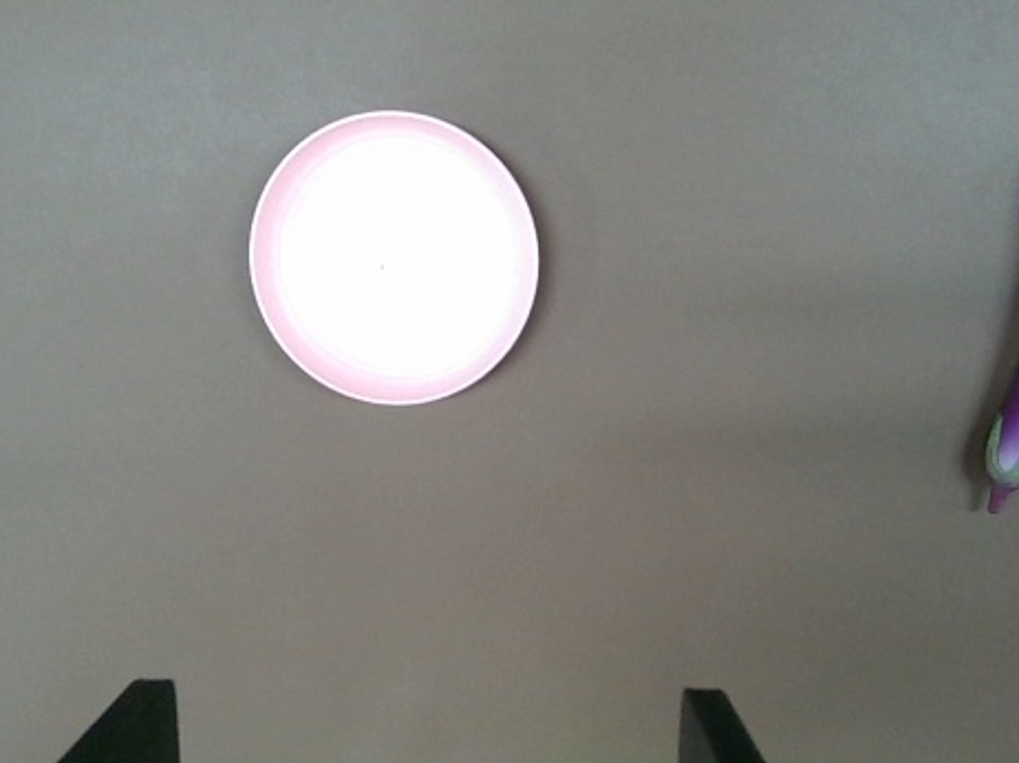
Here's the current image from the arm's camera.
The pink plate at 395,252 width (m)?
Around 0.196 m across.
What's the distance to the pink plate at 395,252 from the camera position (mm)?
595 mm, roughly.
